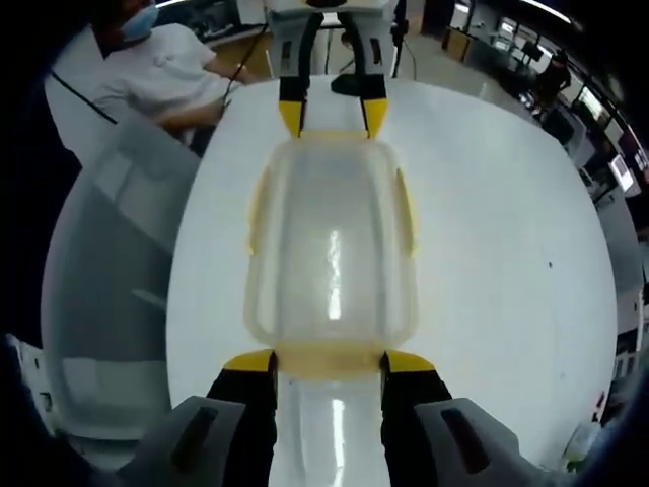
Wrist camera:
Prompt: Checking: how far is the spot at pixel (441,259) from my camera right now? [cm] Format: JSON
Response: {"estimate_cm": 23.1}

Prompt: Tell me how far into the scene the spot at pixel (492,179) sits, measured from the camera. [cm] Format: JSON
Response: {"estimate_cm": 27.9}

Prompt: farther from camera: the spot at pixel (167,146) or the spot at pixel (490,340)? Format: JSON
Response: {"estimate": "spot at pixel (167,146)"}

